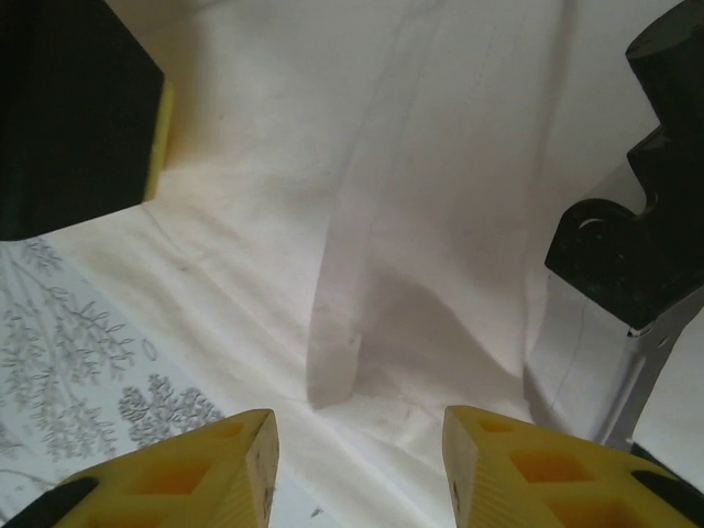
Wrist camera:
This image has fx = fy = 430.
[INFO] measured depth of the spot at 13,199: 0.09 metres.
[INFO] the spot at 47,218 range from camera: 0.10 metres.
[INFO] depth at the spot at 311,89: 0.14 metres.
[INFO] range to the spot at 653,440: 0.13 metres.
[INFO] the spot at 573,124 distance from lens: 0.12 metres.
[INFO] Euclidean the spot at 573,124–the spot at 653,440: 0.10 metres.
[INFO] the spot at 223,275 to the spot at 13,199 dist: 0.08 metres.
